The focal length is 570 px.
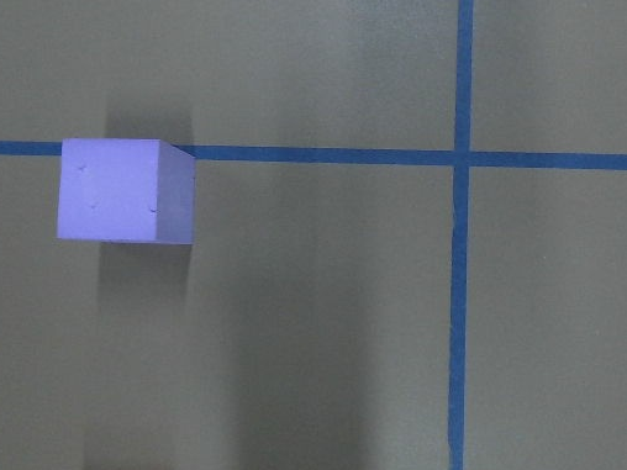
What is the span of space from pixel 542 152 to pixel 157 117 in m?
0.264

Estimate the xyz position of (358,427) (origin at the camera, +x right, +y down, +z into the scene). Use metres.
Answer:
(0.029, 0.125, 0.373)

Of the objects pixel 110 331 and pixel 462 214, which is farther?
pixel 110 331

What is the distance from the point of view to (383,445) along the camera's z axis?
14.57 inches

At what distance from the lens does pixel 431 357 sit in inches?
14.52

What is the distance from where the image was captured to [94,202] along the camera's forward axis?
34.3 centimetres

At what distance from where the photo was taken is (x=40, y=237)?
0.412 meters

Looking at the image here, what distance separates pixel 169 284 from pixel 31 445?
0.146m

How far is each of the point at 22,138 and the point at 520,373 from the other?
380mm

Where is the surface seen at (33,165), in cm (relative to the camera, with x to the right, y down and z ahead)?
(-20.0, -5.0, 41.5)

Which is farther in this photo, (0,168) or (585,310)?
(0,168)

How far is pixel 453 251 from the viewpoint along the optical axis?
0.370 meters

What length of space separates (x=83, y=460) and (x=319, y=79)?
0.305 m

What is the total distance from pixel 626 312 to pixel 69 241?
1.232 feet

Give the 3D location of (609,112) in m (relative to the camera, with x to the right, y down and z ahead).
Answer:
(0.193, -0.080, 0.360)

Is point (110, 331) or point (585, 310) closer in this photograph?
point (585, 310)

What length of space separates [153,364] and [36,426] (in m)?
0.093

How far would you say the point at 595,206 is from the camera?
1.177 feet

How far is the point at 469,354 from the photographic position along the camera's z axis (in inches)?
14.39

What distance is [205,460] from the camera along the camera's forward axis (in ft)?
1.266

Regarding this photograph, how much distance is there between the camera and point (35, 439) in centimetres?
40.4
